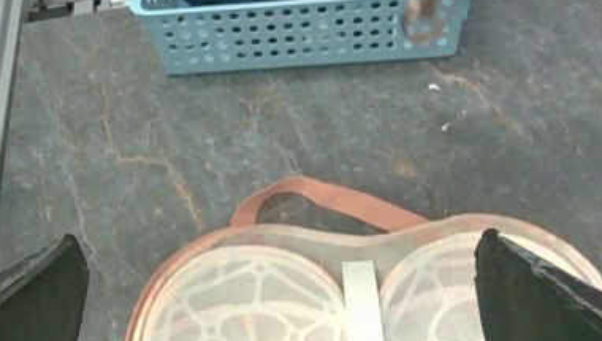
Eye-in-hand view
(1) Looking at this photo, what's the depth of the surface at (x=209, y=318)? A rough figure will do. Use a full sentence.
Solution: The surface at (x=209, y=318) appears at a camera distance of 471 mm.
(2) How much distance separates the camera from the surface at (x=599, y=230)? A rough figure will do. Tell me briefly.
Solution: The surface at (x=599, y=230) sits 510 mm from the camera.
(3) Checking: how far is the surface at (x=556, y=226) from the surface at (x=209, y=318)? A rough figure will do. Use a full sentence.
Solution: Going straight from the surface at (x=556, y=226) to the surface at (x=209, y=318) covers 265 mm.
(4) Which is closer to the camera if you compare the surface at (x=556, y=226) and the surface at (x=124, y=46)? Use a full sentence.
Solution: Out of the surface at (x=556, y=226) and the surface at (x=124, y=46), closest to the camera is the surface at (x=556, y=226).
